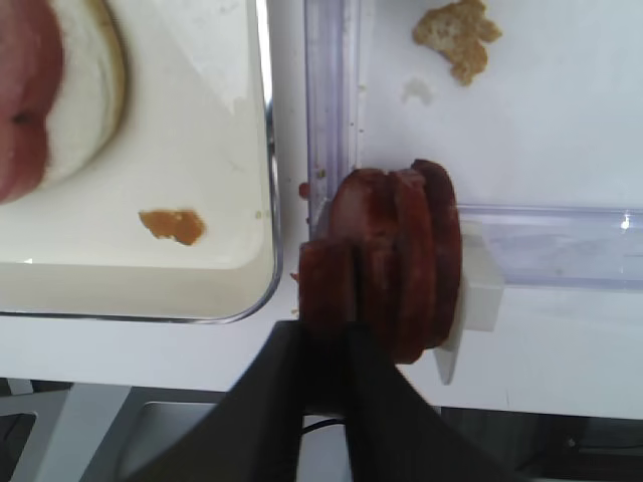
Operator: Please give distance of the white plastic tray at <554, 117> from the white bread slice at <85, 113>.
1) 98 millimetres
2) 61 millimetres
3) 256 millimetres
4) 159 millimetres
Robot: 4) 159 millimetres
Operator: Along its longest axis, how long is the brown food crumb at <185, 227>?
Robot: 24 millimetres
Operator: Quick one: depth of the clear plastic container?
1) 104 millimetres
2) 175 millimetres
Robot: 2) 175 millimetres
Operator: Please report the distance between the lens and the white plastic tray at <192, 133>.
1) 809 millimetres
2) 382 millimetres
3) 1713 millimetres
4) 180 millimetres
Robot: 4) 180 millimetres
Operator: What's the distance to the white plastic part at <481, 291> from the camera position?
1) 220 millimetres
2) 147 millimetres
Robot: 2) 147 millimetres
